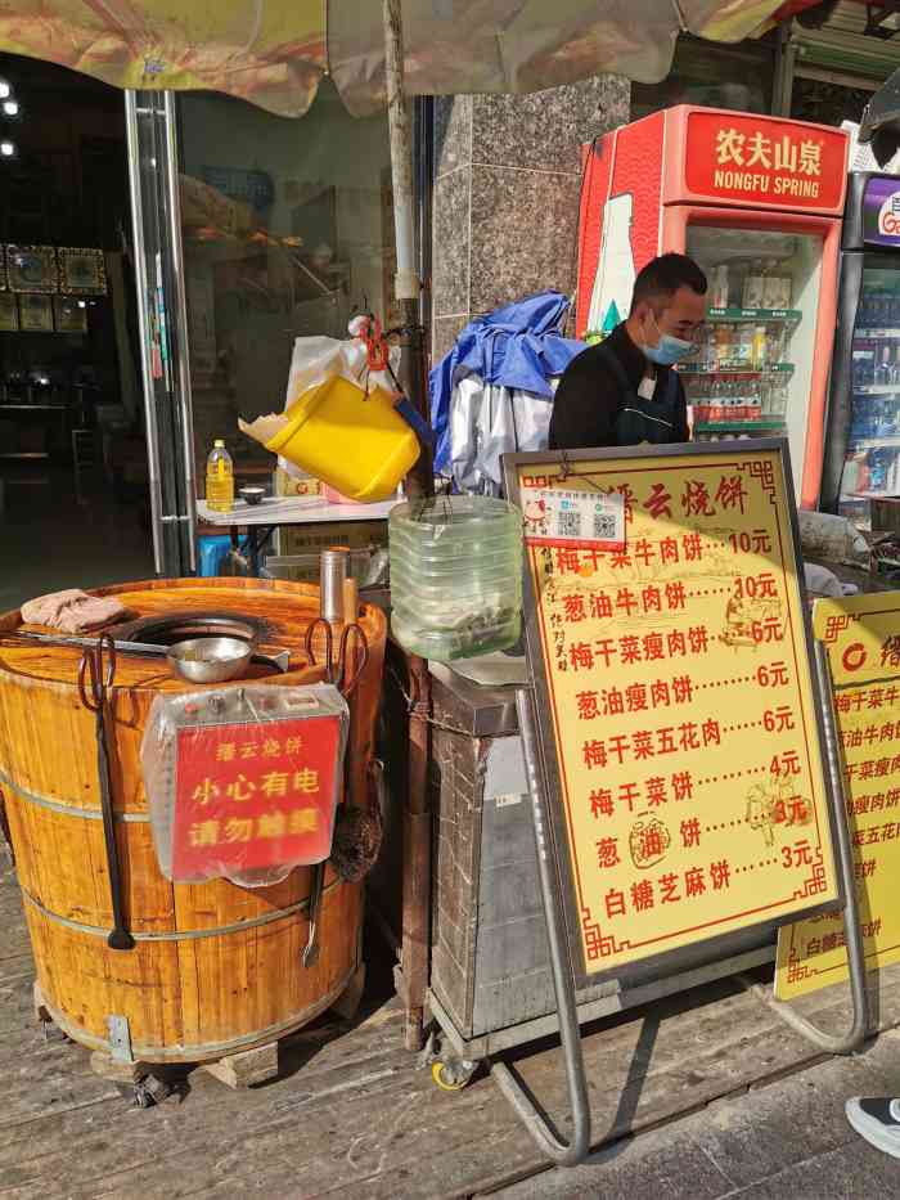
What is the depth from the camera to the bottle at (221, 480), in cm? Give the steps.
Edges: (219, 438), (219, 512)
Actual span across the line of sight ≈ 31.5 cm
Span in pixels = 512 - 438 = 74 px
Focal length ≈ 930 px
Depth = focal length * actual span / span in pixels = 930 * 31.5 / 74 = 395.9 cm
